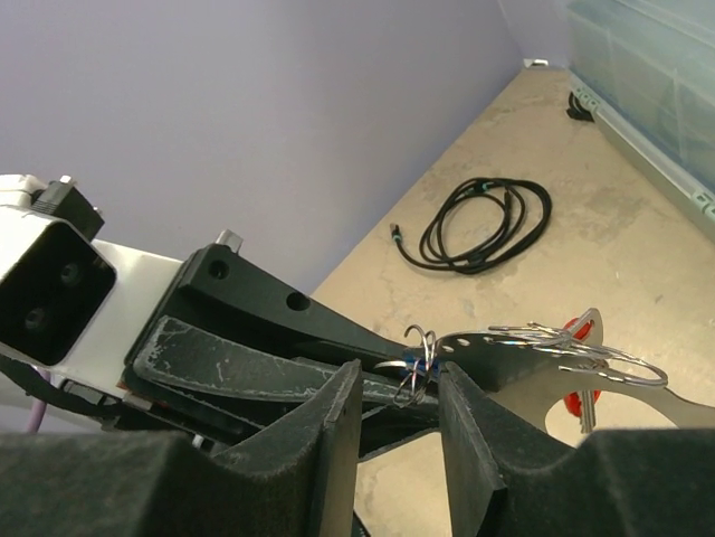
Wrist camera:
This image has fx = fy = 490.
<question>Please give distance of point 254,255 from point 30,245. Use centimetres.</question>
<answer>Straight line: 63 centimetres.</answer>
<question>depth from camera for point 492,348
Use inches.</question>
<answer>6 inches, roughly.</answer>
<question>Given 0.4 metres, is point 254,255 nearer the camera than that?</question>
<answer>Nope.</answer>
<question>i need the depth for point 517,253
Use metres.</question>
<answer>About 0.60 metres from the camera.</answer>
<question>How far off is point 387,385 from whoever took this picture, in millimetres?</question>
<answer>Point 387,385 sits about 171 millimetres away.</answer>
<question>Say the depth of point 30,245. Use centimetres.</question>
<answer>16 centimetres, roughly.</answer>
